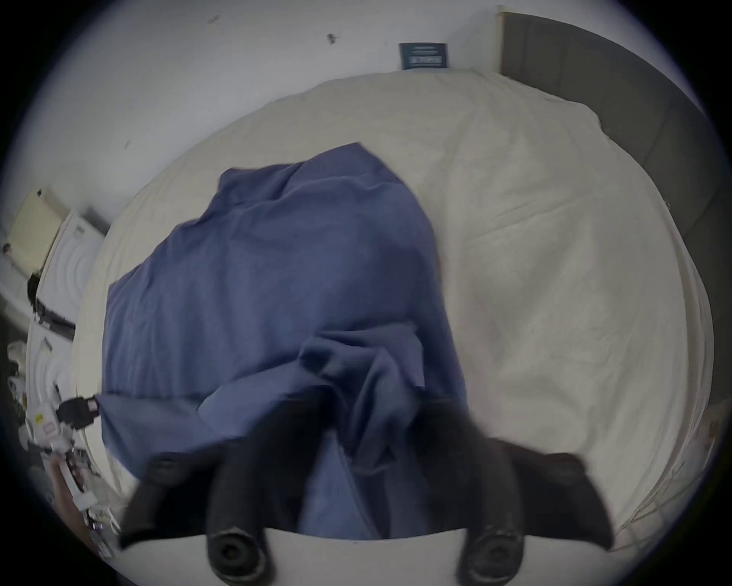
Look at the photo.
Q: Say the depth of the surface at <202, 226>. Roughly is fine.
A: 200 mm
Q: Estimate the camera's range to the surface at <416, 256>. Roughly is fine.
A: 149 mm
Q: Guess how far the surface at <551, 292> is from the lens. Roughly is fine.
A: 129 mm
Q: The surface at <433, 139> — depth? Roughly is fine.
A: 218 mm
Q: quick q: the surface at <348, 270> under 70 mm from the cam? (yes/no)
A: no
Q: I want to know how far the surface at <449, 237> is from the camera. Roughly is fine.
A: 161 mm
